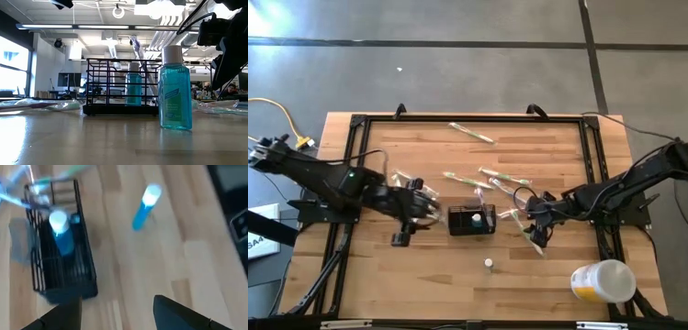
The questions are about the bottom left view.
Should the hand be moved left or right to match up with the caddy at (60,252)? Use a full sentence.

The caddy at (60,252) is positioned to the gripper's left.

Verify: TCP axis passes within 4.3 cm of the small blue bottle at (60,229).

Nope.

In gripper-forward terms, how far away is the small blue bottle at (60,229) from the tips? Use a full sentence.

Along the tool axis, the small blue bottle at (60,229) sits beyond the tool tip by 16.3 cm.

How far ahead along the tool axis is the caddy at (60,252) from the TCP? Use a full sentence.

Ignoring sideways offset, the caddy at (60,252) is ahead of the fingertips along the approach axis by 21.9 cm.

